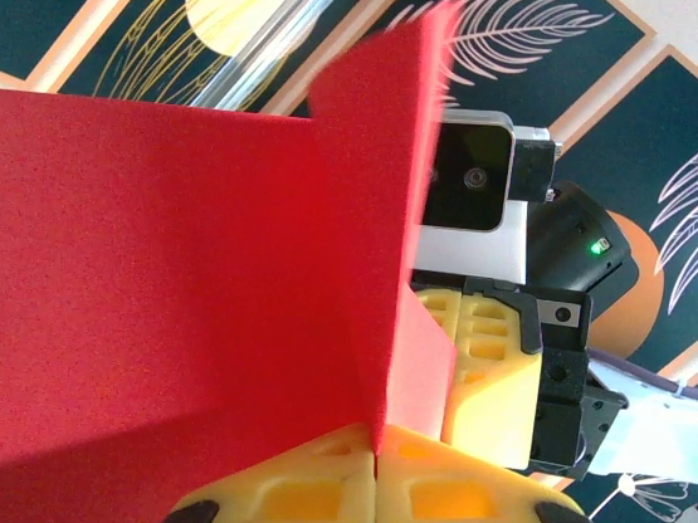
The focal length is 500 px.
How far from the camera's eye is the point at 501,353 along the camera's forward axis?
14.5 centimetres

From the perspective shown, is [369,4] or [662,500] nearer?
[662,500]

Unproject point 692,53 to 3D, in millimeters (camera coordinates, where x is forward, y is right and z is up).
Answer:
(671, 476, 289)

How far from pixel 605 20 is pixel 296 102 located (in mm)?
478

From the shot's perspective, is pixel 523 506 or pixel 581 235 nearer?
pixel 523 506

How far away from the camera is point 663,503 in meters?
0.65

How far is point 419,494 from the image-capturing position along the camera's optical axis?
7.0 centimetres

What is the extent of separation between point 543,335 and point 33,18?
611mm

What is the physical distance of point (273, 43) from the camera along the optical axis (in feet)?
2.66

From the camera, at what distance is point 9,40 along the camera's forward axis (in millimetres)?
541

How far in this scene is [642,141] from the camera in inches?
27.21

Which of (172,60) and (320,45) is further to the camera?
(320,45)

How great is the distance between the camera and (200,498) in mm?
65

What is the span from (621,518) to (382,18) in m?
0.82

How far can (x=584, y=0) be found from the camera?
705mm

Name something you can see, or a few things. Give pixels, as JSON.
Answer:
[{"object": "red paper", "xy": [154, 278]}]

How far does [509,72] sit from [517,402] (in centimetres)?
71.0

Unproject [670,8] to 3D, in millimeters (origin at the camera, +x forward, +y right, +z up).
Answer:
(677, 449, 354)
